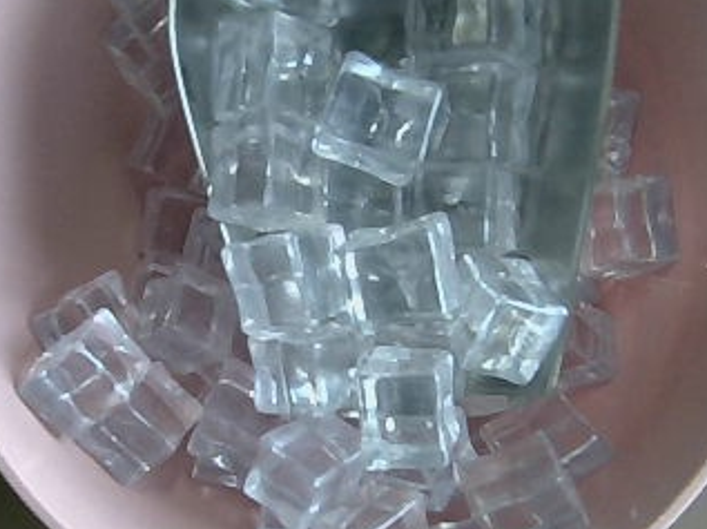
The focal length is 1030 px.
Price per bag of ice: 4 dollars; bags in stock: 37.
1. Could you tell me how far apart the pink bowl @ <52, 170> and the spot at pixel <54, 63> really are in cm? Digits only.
2.9
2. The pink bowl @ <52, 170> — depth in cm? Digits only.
27.8
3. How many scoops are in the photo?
There is one scoop.
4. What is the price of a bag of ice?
A bag of ice costs 4 dollars.
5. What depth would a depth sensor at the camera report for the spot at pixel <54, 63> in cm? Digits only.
26.6
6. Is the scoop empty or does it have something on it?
The scoop has clear cubes on it.
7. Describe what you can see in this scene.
A pink, rounded container holds many clear cubes that look like ice. A greyish scoop reaches in from the top of the view, with some of the cubes piled on it and others lying around it.
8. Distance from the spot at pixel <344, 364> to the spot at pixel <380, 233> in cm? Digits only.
3.2
